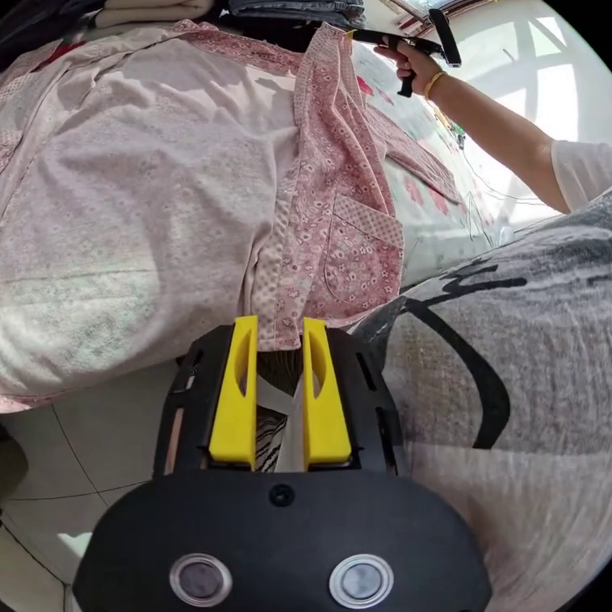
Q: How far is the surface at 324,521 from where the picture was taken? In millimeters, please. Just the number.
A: 39
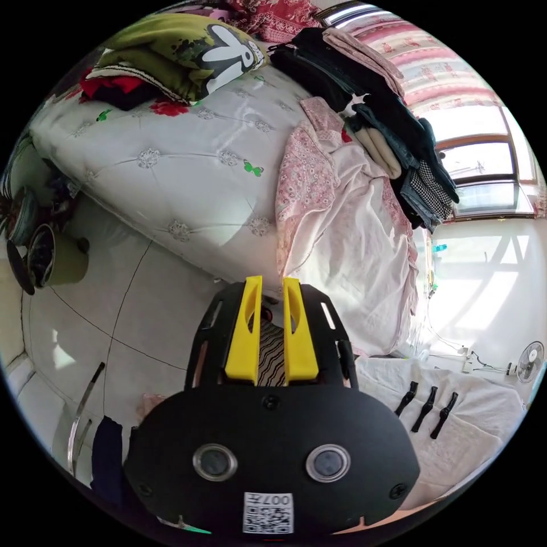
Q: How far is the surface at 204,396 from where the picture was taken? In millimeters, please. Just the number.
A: 46
